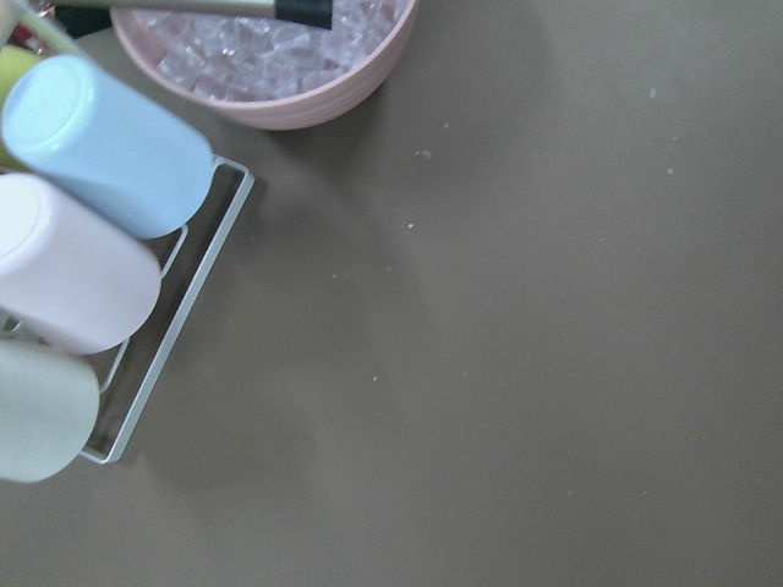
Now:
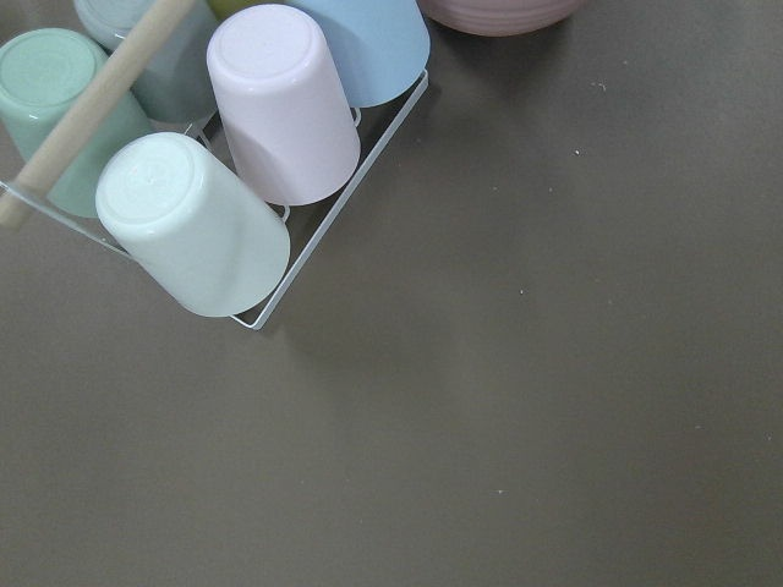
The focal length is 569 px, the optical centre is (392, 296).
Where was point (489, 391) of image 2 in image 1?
[352, 489]
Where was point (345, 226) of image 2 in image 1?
[190, 339]
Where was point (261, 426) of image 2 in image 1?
[131, 560]
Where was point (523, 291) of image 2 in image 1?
[373, 379]
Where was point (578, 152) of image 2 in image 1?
[410, 225]
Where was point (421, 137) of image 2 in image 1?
[254, 235]
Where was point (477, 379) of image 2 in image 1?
[339, 478]
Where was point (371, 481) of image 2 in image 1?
out of view
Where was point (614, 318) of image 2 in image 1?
[467, 392]
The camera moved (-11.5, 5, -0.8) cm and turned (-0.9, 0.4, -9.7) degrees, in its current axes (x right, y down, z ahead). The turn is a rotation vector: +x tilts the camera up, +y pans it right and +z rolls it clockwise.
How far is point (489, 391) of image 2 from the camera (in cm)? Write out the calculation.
Same point in image 1: (352, 489)
Lens distortion: small
With the camera's turn undone = (352, 489) rotated by (0.9, -0.4, 9.7) degrees = (317, 469)
Shift in x = 317 − 489 = -172 px
Pixels from centre = 317 − 392 = -75 px
Depth = (focal length × move right − pixels from centre × move ahead) ÷ shift = (569 × (-11.5) − (-75) × (-0.8)) ÷ (-172) = (-6543.5 − 60) ÷ (-172) = -6603.5 ÷ (-172) = 38.4 cm
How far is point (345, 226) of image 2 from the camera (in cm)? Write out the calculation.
Same point in image 1: (190, 339)
Lens distortion: small
With the camera's turn undone = (190, 339) rotated by (0.9, -0.4, 9.7) degrees = (182, 295)
Shift in x = 182 − 345 = -163 px
Pixels from centre = 182 − 392 = -210 px
Depth = (focal length × move right − pixels from centre × move ahead) ÷ shift = (569 × (-11.5) − (-210) × (-0.8)) ÷ (-163) = (-6543.5 − 168) ÷ (-163) = -6711.5 ÷ (-163) = 41.2 cm
